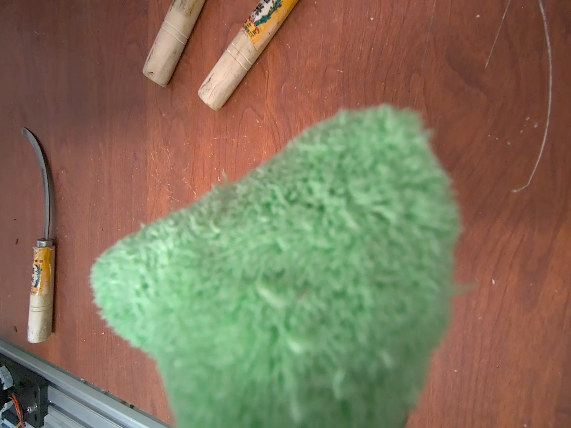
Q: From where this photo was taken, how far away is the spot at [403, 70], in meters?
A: 0.176m
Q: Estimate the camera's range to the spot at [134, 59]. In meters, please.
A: 0.263m
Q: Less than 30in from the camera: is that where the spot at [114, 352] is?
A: Yep
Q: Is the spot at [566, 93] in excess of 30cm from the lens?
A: Nope
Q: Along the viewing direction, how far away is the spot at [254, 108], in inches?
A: 8.6in
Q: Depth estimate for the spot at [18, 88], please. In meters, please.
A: 0.344m
